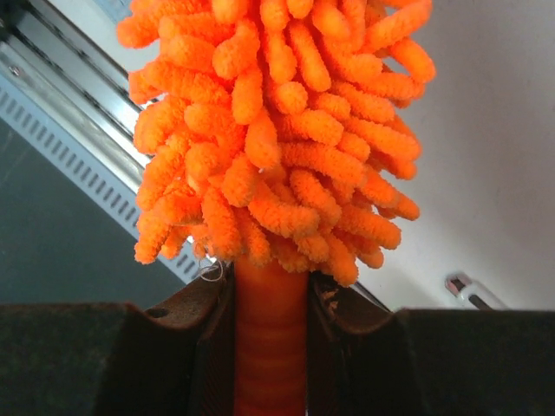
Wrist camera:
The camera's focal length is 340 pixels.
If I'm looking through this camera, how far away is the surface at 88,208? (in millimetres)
386 mm
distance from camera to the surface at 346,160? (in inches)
3.7 in
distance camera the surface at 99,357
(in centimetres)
3.4 cm
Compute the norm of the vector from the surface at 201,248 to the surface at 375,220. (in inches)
2.1 in
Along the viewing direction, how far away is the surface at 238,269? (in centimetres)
11.0 cm
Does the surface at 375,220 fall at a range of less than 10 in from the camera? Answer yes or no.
yes
